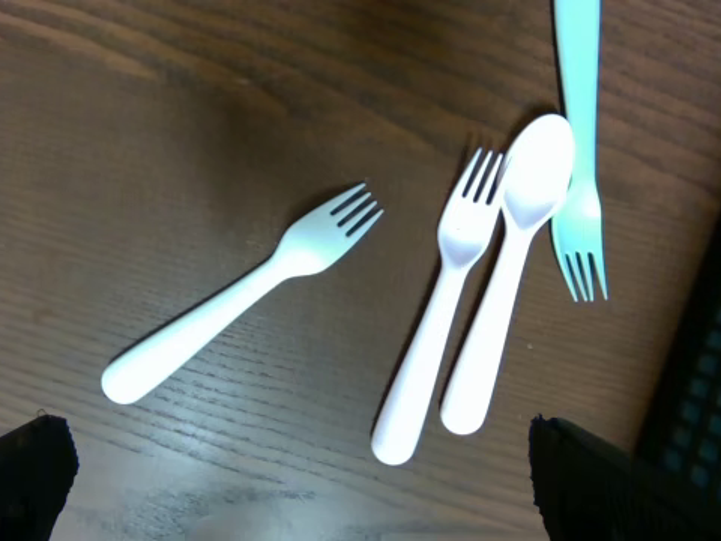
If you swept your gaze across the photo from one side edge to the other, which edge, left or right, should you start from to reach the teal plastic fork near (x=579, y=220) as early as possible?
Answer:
right
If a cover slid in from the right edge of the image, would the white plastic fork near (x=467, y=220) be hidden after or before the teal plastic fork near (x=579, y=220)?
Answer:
after
